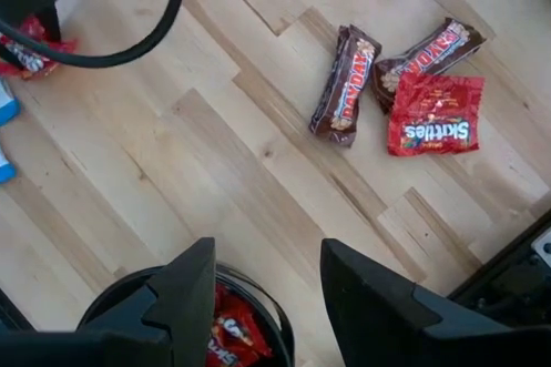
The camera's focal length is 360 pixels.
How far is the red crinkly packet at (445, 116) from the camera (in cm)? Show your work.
Actual size: about 7.7 cm
Edge pixels: (392, 114), (478, 118)
Size in pixels = sqrt((478 - 392)^2 + (118 - 114)^2) = 86 px
Depth = focal length * actual size / size in pixels = 360 * 7.7 / 86 = 32.2 cm
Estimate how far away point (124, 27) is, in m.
0.34
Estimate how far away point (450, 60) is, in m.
0.30
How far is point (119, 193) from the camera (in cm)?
34.4
